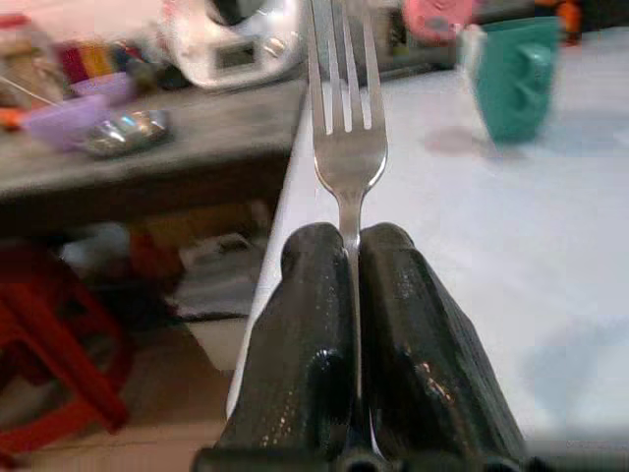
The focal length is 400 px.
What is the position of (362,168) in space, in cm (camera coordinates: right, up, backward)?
(1.4, 1.8, -11.7)

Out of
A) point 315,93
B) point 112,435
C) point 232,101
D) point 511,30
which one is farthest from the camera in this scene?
point 112,435

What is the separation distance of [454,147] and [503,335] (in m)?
0.240

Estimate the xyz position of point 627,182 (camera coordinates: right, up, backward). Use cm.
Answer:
(21.3, 3.2, -27.1)

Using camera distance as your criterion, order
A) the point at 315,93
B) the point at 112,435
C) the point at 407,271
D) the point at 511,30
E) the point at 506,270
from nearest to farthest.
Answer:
the point at 407,271 < the point at 315,93 < the point at 506,270 < the point at 511,30 < the point at 112,435

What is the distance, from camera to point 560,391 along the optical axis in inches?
6.00

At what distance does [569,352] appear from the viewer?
6.51 inches

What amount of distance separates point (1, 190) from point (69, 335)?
47.8cm

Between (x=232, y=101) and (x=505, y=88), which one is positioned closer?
(x=505, y=88)

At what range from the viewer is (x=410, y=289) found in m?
0.068

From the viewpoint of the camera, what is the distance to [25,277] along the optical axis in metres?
0.873

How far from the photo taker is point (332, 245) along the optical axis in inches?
3.34

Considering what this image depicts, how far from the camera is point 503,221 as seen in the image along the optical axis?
25.6cm

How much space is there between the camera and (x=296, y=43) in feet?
2.687

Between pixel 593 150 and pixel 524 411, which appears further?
pixel 593 150

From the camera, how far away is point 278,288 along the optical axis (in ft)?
0.247

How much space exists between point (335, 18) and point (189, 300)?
948mm

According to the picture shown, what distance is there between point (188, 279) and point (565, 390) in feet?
3.283

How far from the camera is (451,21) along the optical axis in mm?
693

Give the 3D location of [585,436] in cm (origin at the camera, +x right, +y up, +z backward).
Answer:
(9.5, -7.2, -13.9)

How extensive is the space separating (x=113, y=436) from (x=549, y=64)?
117.5cm

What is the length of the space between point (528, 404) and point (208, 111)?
70.8 cm
